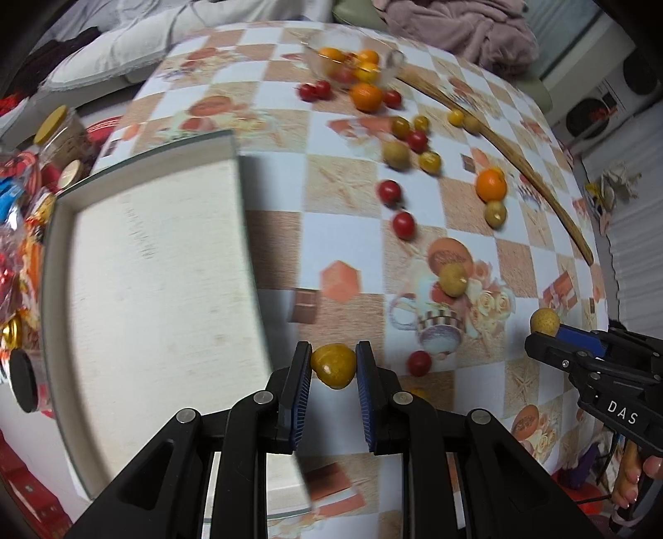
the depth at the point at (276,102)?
22 cm.
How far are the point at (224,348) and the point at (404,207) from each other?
19 cm.
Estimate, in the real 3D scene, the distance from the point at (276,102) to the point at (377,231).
19 cm.
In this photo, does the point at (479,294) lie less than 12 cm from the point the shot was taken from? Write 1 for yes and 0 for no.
0
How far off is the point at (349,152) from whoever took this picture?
22 cm.
